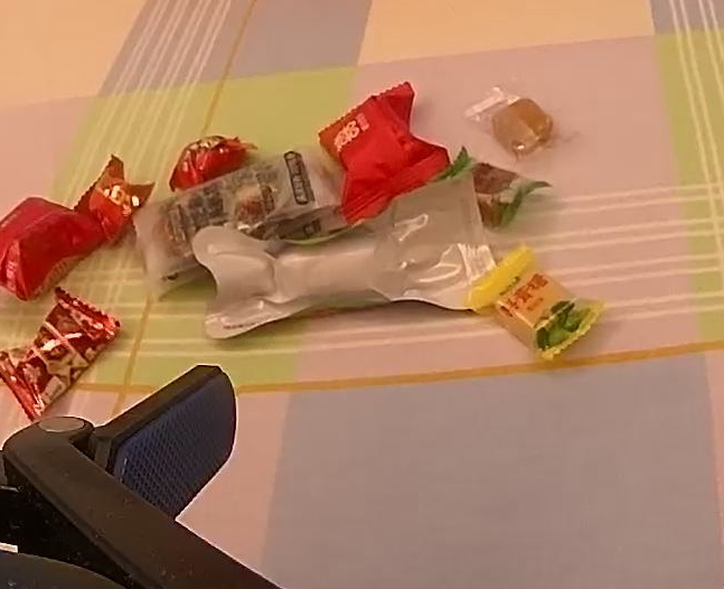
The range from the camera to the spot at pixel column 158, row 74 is 17.0 inches.
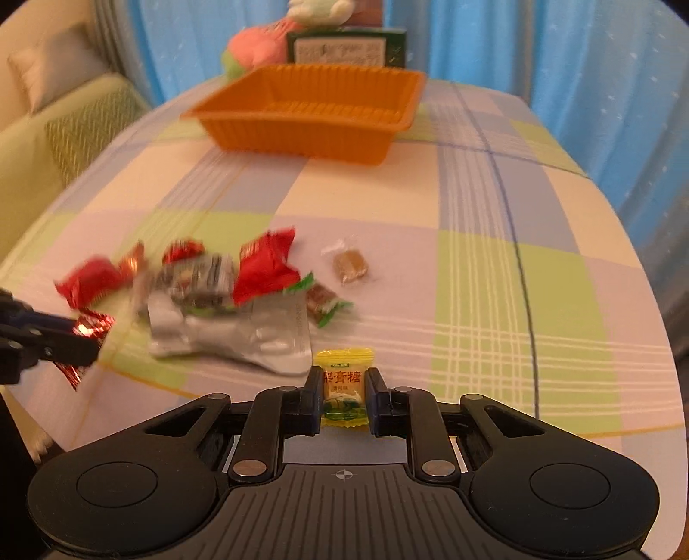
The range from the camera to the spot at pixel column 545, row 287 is 8.8 inches.
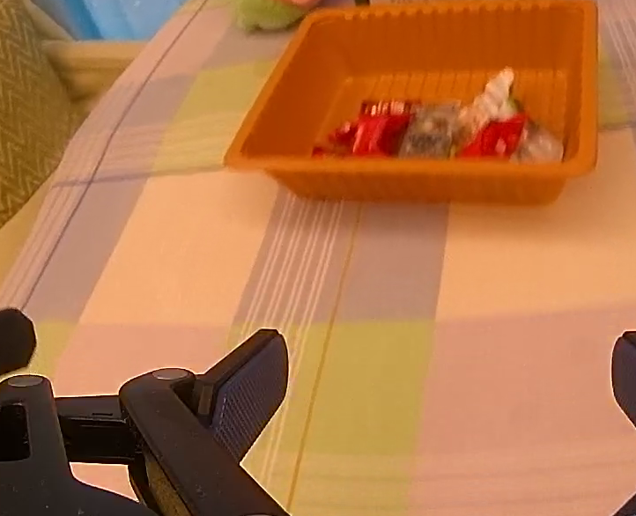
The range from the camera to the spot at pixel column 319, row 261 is 19.2 inches.
